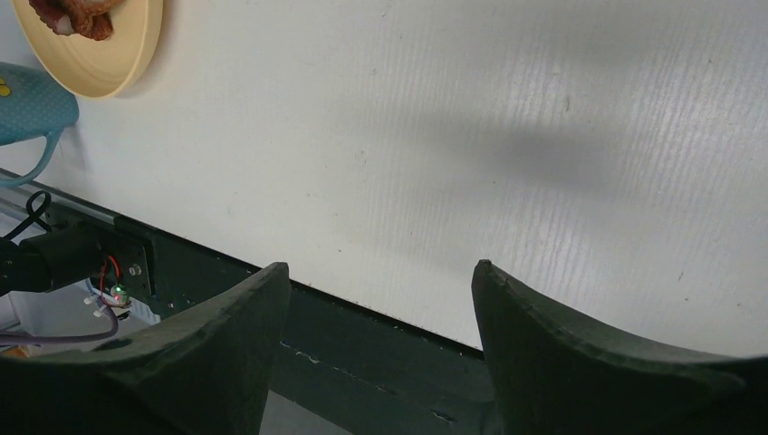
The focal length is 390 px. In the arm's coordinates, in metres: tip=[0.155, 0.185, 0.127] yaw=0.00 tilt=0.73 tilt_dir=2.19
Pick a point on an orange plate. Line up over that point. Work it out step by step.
Orange plate: at (89, 45)
Going straight down, the gripper lands at: (466, 199)
Offset right in the picture: about -0.362 m
Offset up in the picture: about 0.110 m
Picture right, in the arm's axes = (cos(yaw), sin(yaw)) = (cos(0.00), sin(0.00)) = (1.000, 0.000)
Picture up, in the arm's axes = (-sin(yaw), cos(yaw)) = (0.000, 1.000)
Move = offset right * picture right + offset up * picture up = -0.362 * (1.000, 0.000) + 0.110 * (0.000, 1.000) = (-0.362, 0.110) m
Target = tip + move = (0.155, 0.185) + (-0.362, 0.110) = (-0.207, 0.295) m
Distance to move = sqrt((-0.362)^2 + 0.110^2) = 0.378 m
Lined up before the move (within 0.02 m)? 0.378 >= 0.02, so no
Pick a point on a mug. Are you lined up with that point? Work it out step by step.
Mug: at (27, 110)
Going straight down, the gripper lands at: (466, 199)
Offset right in the picture: about -0.408 m
Offset up in the picture: about 0.053 m
Picture right, in the arm's axes = (cos(yaw), sin(yaw)) = (cos(0.00), sin(0.00)) = (1.000, 0.000)
Picture up, in the arm's axes = (-sin(yaw), cos(yaw)) = (0.000, 1.000)
Move = offset right * picture right + offset up * picture up = -0.408 * (1.000, 0.000) + 0.053 * (0.000, 1.000) = (-0.408, 0.053) m
Target = tip + move = (0.155, 0.185) + (-0.408, 0.053) = (-0.253, 0.238) m
Distance to move = sqrt((-0.408)^2 + 0.053^2) = 0.411 m
Lined up (within 0.02 m)? 0.411 >= 0.02, so no
